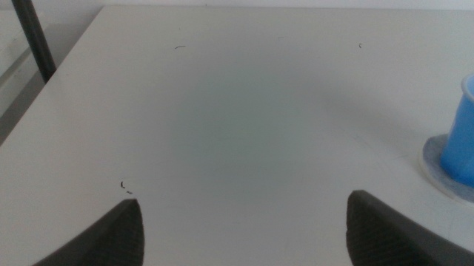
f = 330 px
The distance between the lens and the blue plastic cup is 27 cm.
